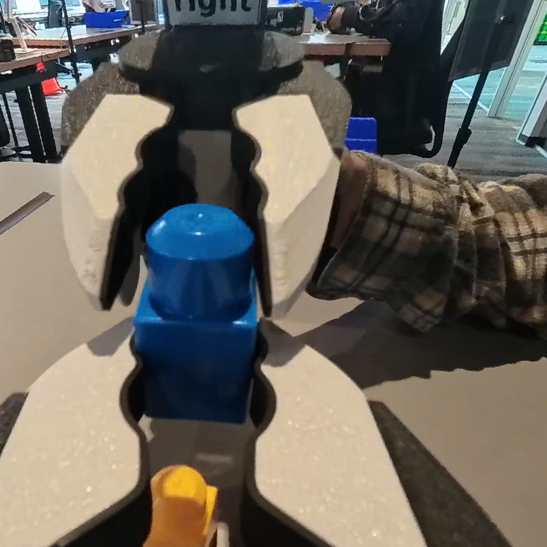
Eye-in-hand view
> how far away is the blue single-stud block located at x=195, y=344 from the spot at pixel x=531, y=465
0.265 metres.
> is the spot at pixel x=384, y=452 behind the blue single-stud block located at x=195, y=344 depth-wise
No.
> Which of the spot at pixel x=531, y=465 or the spot at pixel x=252, y=216 is the shorter distance from the camera?
The spot at pixel x=252, y=216.
> Guess how far the spot at pixel x=140, y=467 is from the lens.
0.066 metres.
> Of the two, the spot at pixel x=283, y=429 and the spot at pixel x=402, y=63, which one is farther back?
The spot at pixel x=402, y=63.
